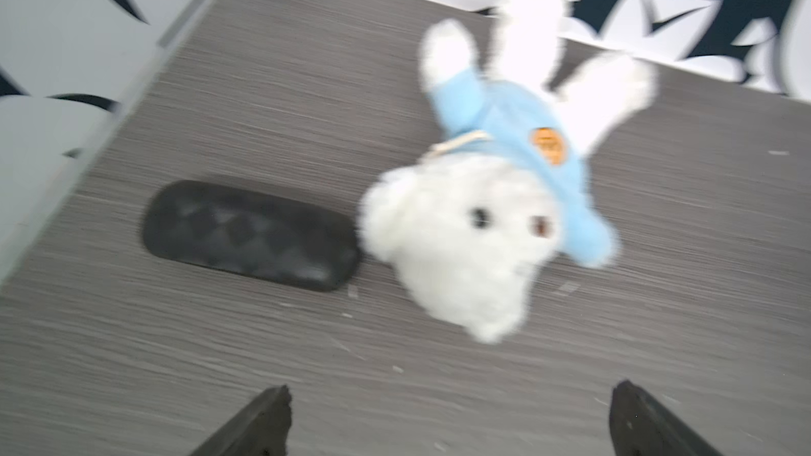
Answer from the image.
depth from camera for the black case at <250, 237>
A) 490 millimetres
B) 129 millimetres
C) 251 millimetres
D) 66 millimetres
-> C) 251 millimetres
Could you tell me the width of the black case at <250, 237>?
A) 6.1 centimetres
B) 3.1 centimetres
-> A) 6.1 centimetres
